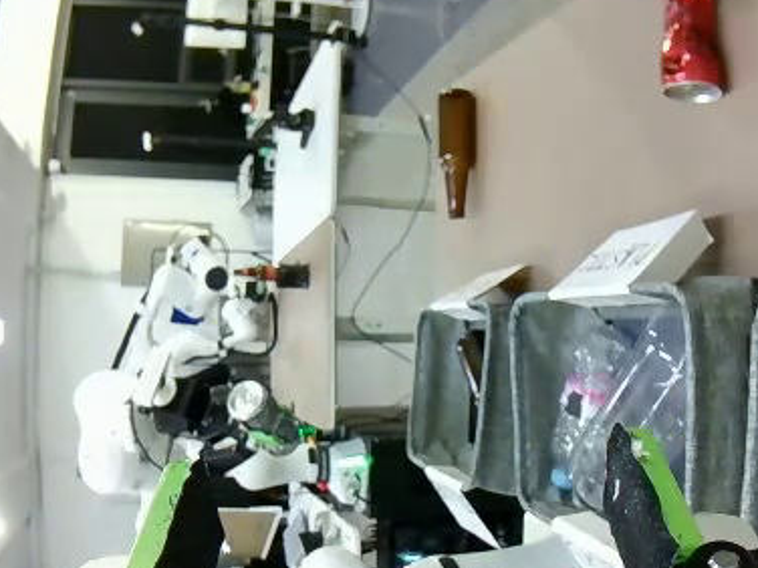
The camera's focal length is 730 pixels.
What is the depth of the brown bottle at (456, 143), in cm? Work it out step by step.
True size ≈ 19.4 cm
Edges: (456, 89), (456, 218)
Size in pixels = 218 - 89 = 129 px
Distance = focal length × true size / size in pixels = 730 × 19.4 / 129 = 109.8 cm
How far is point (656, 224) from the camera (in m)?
0.595
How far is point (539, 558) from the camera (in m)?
0.982
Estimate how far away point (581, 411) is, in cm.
68.0
